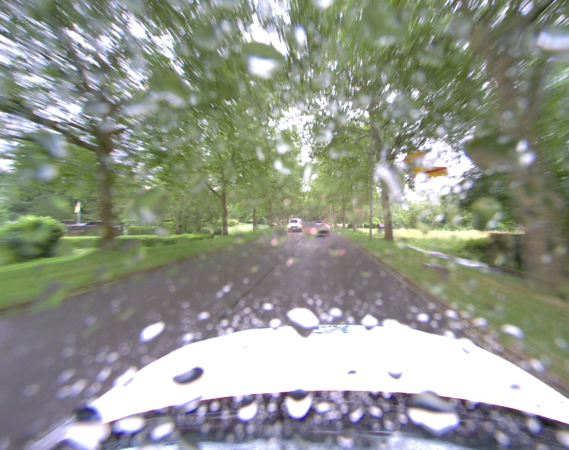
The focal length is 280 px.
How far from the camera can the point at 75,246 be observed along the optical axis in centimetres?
2887

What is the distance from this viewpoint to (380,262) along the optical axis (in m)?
9.84

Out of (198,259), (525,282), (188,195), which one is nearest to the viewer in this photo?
(525,282)

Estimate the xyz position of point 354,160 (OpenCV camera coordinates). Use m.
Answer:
(6.64, -5.90, 25.58)

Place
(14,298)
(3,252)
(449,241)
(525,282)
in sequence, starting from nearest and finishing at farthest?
(525,282) < (14,298) < (3,252) < (449,241)

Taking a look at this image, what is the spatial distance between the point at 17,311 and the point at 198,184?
32.9m

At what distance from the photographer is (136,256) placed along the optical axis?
11.9m

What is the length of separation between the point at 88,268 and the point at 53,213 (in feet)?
191

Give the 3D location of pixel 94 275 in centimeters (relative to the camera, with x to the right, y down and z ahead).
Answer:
(-476, 126, 809)

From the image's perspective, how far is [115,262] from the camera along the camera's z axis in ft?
31.9

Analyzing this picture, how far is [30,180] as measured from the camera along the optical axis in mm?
16427

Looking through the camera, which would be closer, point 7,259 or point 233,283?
point 233,283

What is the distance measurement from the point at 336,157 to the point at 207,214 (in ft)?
69.0

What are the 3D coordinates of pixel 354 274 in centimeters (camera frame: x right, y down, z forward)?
(199, 136, 778)

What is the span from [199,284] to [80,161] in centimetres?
1751

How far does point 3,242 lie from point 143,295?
63.1 ft

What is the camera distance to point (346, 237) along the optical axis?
81.5 feet

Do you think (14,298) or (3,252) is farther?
(3,252)

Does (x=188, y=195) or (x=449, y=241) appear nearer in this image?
(x=449, y=241)

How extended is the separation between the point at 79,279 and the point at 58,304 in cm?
146

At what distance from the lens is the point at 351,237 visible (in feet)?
71.5

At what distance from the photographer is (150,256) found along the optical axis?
11.8 metres

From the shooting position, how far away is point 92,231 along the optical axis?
41010mm
